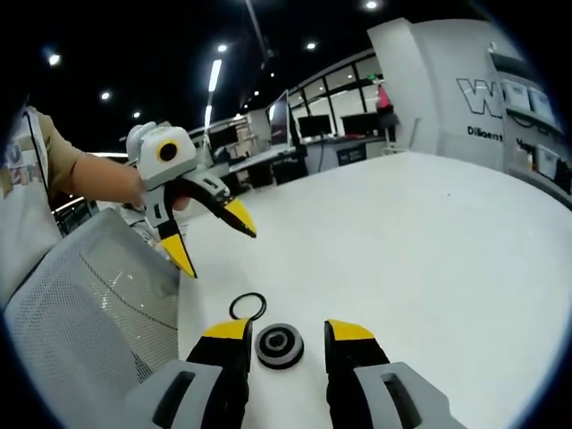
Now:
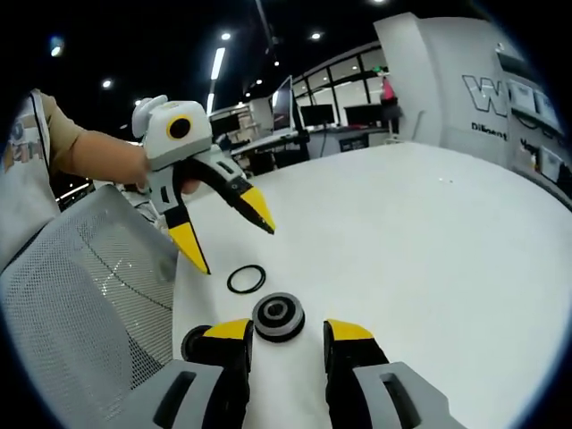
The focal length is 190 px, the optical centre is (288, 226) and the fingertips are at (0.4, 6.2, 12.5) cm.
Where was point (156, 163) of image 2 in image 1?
[150, 183]
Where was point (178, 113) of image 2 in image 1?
[166, 138]
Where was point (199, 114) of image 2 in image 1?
[185, 139]
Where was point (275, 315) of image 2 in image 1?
[276, 346]
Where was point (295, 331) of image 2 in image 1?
[295, 359]
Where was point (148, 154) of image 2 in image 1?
[142, 175]
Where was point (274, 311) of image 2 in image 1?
[275, 342]
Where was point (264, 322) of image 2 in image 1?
[266, 352]
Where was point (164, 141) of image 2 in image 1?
[155, 164]
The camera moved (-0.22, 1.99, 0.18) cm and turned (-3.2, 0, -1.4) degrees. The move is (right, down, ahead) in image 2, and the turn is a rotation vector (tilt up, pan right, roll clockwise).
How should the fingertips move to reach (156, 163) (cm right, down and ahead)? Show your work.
Match in image 1: (150, 183)
Lens distortion: too large to triangulate
Estimated depth ~ 15.1 cm
Right of the camera ~ -13.4 cm
Down from the camera ~ -6.4 cm
Offset = (right, down, depth) - fingertips = (-13.4, -6.4, 15.1) - (0.4, 6.2, 12.5) = (-13.8, -12.6, 2.6) cm
Would the fingertips close on that exact spot? no
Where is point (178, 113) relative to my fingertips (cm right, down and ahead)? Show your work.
Match in image 1: (166, 138)
Lens distortion: too large to triangulate
Estimated depth ~ 13.6 cm
Right of the camera ~ -10.6 cm
Down from the camera ~ -10.9 cm
Offset = (right, down, depth) - fingertips = (-10.6, -10.9, 13.6) - (0.4, 6.2, 12.5) = (-11.0, -17.1, 1.1) cm
Would the fingertips close on that exact spot? no
